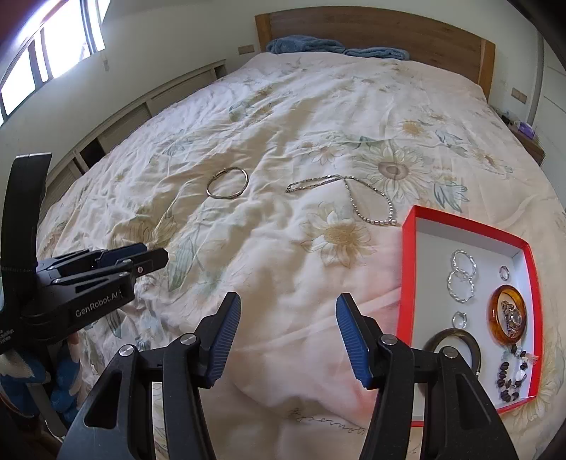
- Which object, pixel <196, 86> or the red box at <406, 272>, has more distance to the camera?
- Pixel <196, 86>.
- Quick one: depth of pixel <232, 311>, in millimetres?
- 104 millimetres.
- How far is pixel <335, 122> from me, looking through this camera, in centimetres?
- 41.8 centimetres.
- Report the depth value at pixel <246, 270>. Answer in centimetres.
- 23.1 centimetres.
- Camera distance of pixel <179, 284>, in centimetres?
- 23.4 centimetres.
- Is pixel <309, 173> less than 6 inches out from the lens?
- No.
